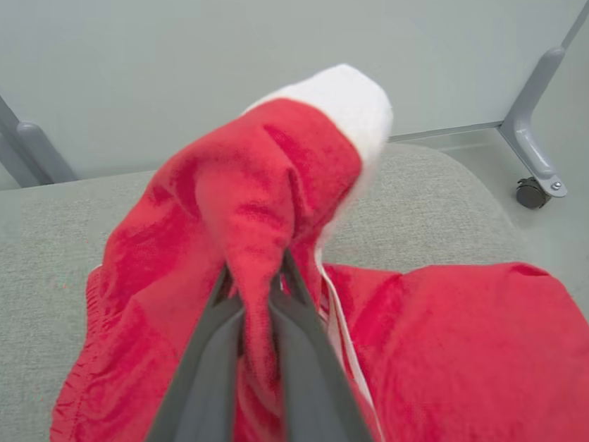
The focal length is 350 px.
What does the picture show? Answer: A gripper holds up part of a red and white cloth, with the rest lying on a grey surface in front of a pale panel with metal legs.
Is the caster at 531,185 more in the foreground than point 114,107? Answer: No
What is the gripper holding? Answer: Red and white fabric
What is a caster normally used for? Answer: It lets furniture or equipment roll across the floor.
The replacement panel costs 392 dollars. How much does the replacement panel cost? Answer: 392 dollars
